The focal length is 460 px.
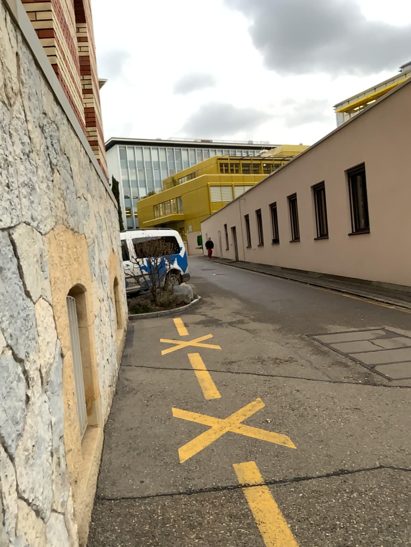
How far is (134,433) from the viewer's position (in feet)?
11.3

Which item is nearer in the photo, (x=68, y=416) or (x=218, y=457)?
(x=68, y=416)

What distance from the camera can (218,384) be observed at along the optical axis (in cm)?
449

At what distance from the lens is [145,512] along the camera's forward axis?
2.46 m

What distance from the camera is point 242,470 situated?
277 cm

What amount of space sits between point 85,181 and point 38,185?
1.96 metres

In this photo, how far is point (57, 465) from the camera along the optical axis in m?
1.83

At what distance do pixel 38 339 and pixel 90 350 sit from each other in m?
1.54

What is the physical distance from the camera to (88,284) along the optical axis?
11.1ft

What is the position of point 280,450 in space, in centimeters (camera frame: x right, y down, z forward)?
(50, 122, 304)

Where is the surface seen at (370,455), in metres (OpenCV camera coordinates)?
(1.07, 1.21, 2.94)

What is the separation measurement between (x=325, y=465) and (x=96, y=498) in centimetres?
139

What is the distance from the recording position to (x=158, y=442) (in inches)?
129

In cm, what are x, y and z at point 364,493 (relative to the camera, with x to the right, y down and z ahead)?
(88, 125, 252)

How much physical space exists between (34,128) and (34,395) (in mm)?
1098

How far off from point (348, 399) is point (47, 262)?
2961 mm

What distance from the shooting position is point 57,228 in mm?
2348

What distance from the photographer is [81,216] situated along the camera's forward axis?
3.50 meters

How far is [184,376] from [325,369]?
1.48m
